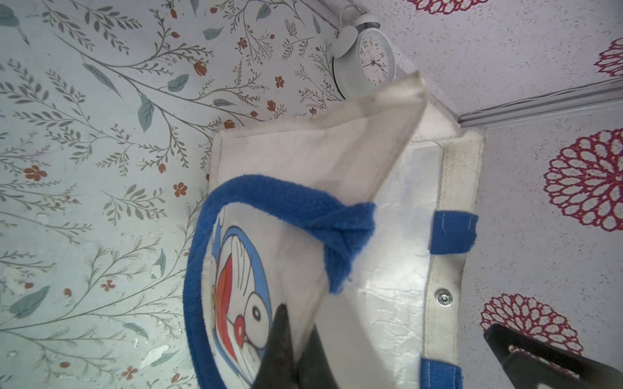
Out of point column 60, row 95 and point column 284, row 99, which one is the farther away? Point column 284, row 99.
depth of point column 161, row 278 Approx. 0.269 m.
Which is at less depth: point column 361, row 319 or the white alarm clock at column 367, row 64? Point column 361, row 319.
